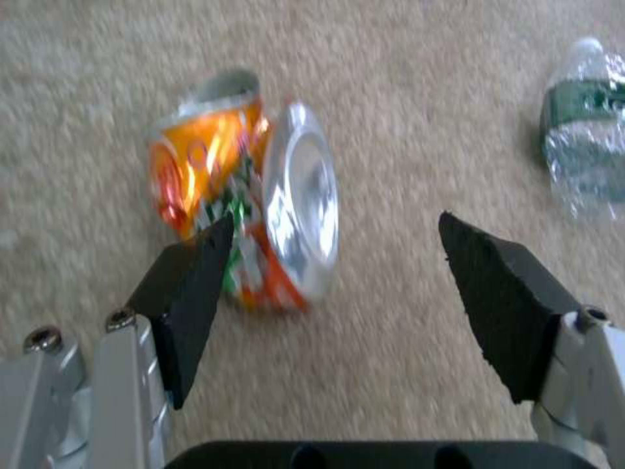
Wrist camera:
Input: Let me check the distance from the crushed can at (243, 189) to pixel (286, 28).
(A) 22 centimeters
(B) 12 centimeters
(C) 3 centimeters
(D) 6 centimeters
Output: B
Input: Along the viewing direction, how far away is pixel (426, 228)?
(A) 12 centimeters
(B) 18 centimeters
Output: B
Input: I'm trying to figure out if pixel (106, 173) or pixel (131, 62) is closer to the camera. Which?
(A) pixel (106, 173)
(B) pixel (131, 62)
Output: A
